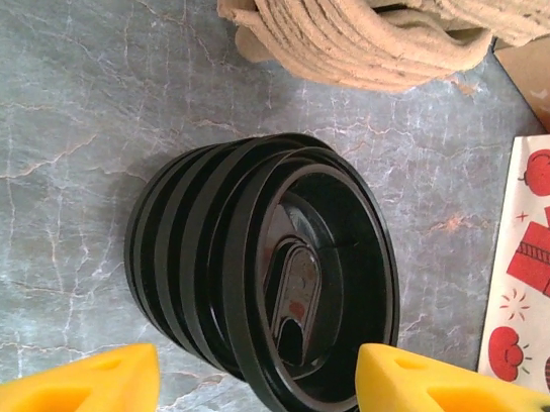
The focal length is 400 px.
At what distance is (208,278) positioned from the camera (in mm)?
115

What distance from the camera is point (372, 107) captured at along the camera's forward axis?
248 mm

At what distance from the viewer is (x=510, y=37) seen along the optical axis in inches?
5.12

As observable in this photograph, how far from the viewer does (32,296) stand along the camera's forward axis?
0.15 m

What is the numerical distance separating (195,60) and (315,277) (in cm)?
11.1

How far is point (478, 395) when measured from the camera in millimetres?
71

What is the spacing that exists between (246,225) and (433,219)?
0.22 m

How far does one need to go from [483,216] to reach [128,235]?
284mm

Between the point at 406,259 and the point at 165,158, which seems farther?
the point at 406,259

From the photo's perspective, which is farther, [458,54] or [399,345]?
[399,345]

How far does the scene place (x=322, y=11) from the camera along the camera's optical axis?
12.2 centimetres

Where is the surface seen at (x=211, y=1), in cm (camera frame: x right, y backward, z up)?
(-2.9, -18.4, 9.5)

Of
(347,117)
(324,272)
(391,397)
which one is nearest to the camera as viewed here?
(391,397)

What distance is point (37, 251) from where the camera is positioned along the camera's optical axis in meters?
0.15

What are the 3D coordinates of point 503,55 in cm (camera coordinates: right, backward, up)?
(17.4, -31.3, 11.5)

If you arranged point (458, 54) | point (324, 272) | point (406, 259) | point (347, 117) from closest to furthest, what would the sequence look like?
point (458, 54) → point (324, 272) → point (347, 117) → point (406, 259)

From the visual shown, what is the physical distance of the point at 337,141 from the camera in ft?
0.77

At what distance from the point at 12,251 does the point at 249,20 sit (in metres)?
0.12

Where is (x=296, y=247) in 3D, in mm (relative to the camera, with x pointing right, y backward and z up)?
(8, -145, -15)

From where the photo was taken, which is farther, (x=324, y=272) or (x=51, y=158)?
(x=324, y=272)

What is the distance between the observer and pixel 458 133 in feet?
0.98

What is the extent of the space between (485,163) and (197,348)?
28.6 centimetres

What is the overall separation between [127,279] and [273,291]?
62mm
